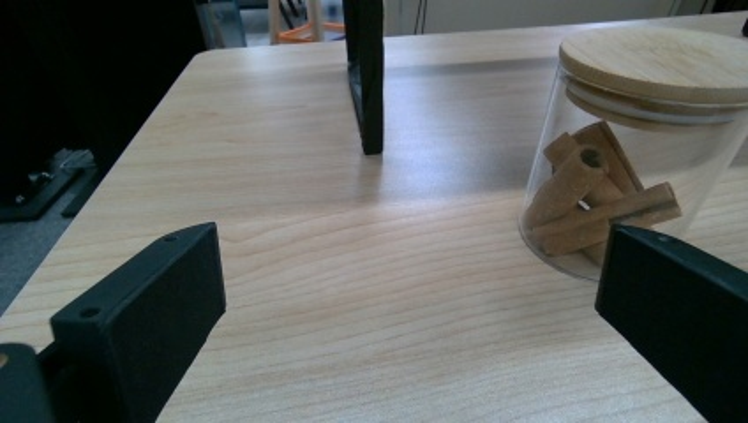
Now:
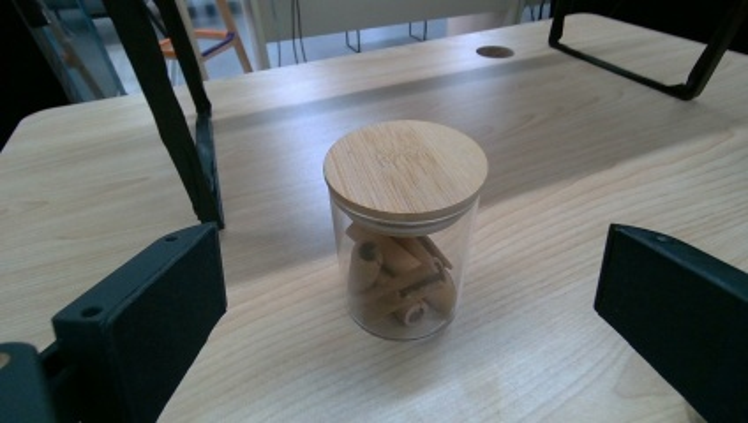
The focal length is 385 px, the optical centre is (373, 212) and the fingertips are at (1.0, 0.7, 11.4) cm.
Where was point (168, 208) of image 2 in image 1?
[324, 131]
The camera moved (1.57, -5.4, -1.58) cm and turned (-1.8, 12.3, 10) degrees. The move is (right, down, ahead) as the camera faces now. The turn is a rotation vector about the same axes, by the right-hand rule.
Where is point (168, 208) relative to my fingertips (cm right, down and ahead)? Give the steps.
Same point in image 1: (324, 131)
Lens distortion: small
Corrected for the turn = (324, 131) rotated by (1.8, -12.3, -10) degrees = (220, 131)
Shift in y = 131 − 208 = -77 px
Pixels from centre = 131 − 212 = -81 px
Depth = (focal length × move down − pixels from centre × move ahead) ÷ shift = (385 × (-5.4) − (-81) × (-1.58)) ÷ (-77) = (-2079 − 127.98) ÷ (-77) = -2206.98 ÷ (-77) = 28.7 cm
Right of the camera = (x − centre x) × depth ÷ focal length = (168 − 373) × 28.7 ÷ 385 = -15.3 cm
Down from the camera = (y − centre y) × depth ÷ focal length = (208 − 212) × 28.7 ÷ 385 = -0.3 cm
From the fingertips = (right, down, depth) − fingertips = (-15.3, -0.3, 28.7) − (1.0, 0.7, 11.4) = (-16.3, -1.0, 17.3) cm
Between the fingers? no
